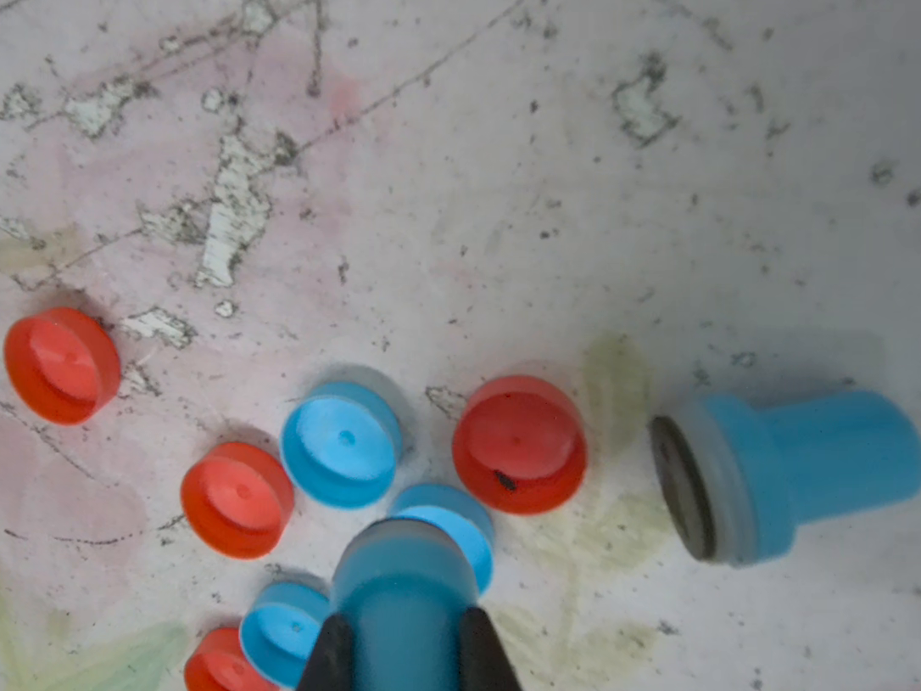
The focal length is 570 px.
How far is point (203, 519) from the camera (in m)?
0.14
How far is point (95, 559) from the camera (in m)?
0.16
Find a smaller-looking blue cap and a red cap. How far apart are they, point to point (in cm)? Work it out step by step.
Smaller-looking blue cap: at (282, 622), depth ≈ 15.1 cm
Red cap: at (62, 361), depth ≈ 14.1 cm
Difference across the image ≈ 8.4 cm
Depth difference = 15.1 − 14.1 = 1.0 cm
Total distance = √(difference across the image² + depth difference²) = √(8.4² + 1.0²) = 8.5 cm
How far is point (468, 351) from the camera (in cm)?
11.7
